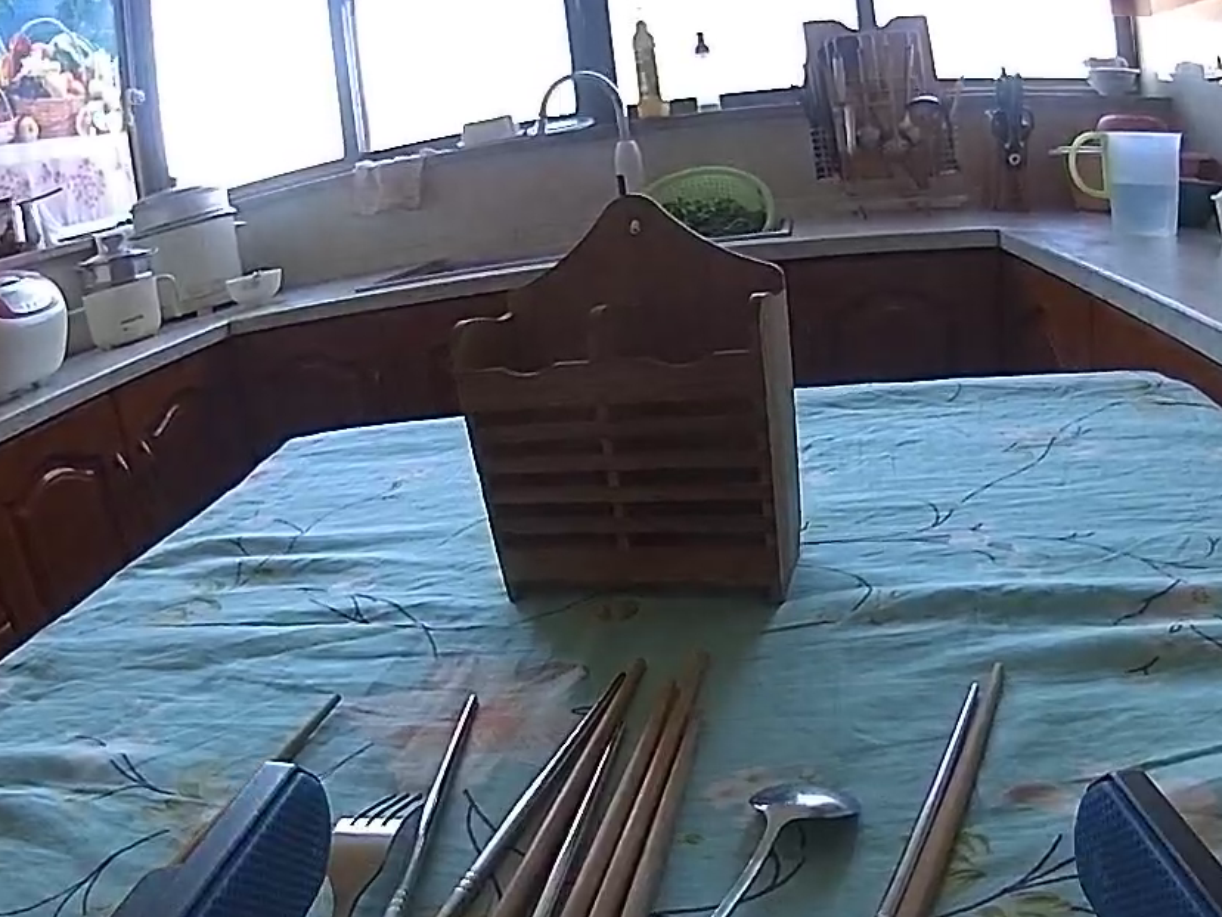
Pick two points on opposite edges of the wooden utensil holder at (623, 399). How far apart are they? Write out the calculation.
Actual span ≈ 17.8 cm
Opposite edges: (616, 200), (631, 588)
Apparent span = √((631 - 616)² + (588 - 200)²) = 388 px
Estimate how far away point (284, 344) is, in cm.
145.5
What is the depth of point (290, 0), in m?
1.76
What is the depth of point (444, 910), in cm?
22.9
